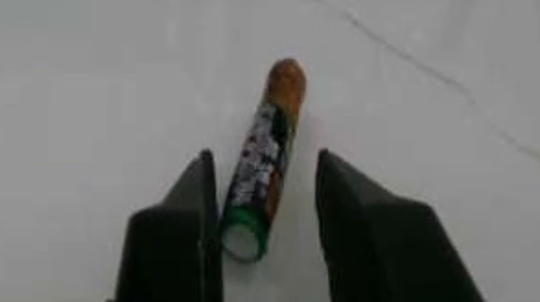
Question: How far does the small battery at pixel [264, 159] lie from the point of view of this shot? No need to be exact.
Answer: 5 in

